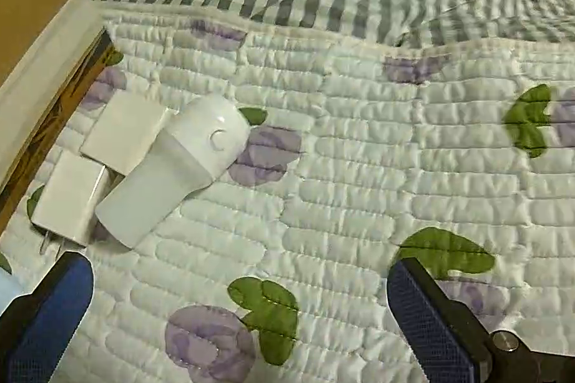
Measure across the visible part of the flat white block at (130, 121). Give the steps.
Real size: about 5.2 cm
Edge pixels: (102, 164), (146, 97)
Size in pixels = sqrt((146 - 102)^2 + (164 - 97)^2) = 80 px
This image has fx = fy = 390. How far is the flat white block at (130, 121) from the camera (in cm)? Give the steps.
Depth = focal length * real size / size in pixels = 390 * 5.2 / 80 = 25.4 cm
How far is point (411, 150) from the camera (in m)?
0.202
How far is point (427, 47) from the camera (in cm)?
23.9
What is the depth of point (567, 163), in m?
0.141
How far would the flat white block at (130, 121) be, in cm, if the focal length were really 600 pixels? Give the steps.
Depth = focal length * real size / size in pixels = 600 * 5.2 / 80 = 39.0 cm
